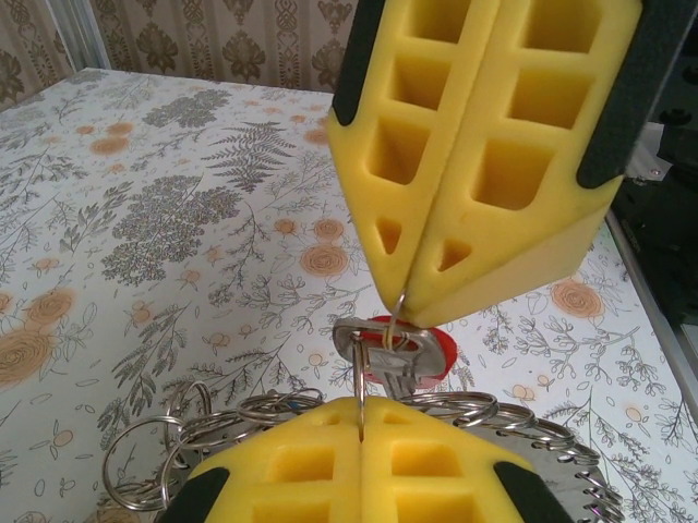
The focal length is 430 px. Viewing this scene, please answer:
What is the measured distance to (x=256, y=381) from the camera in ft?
0.877

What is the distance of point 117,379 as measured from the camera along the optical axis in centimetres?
26.3

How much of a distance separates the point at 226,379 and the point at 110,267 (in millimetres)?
148

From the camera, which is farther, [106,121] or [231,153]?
[106,121]

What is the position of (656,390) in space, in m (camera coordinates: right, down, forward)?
(0.198, 0.084, 0.275)

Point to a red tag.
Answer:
(446, 347)

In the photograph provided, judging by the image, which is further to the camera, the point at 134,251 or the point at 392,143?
the point at 134,251

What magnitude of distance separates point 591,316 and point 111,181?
45.2 centimetres

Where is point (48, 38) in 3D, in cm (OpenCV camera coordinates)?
(-44.7, -32.8, 61.8)

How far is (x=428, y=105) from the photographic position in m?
0.079

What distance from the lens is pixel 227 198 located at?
0.409 m

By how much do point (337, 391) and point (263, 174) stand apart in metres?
0.261

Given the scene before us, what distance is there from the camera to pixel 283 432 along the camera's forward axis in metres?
0.074

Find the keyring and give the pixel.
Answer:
(218, 420)

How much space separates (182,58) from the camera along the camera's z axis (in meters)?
0.669

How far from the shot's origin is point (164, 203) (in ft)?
1.312

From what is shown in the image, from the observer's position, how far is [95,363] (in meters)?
0.271

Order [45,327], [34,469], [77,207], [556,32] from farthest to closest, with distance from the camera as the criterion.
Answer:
[77,207] > [45,327] > [34,469] > [556,32]

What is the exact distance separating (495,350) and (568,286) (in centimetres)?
10.1
